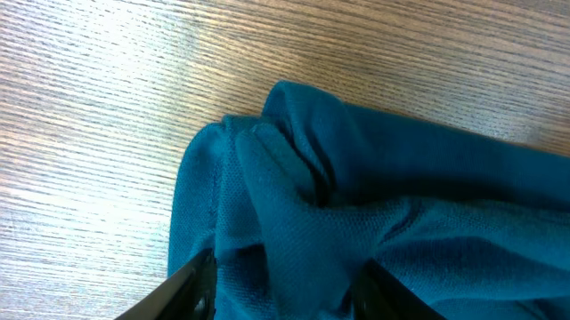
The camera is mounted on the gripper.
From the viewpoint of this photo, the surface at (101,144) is 12.8 centimetres away.
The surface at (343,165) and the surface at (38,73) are 13.2 centimetres apart.
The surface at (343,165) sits 12.4 centimetres from the camera.
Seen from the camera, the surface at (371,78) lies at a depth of 12.9 centimetres.
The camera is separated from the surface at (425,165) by 13.4 centimetres.
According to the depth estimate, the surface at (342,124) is 12.0 centimetres from the camera.
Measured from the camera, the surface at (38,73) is 11.7 centimetres away.
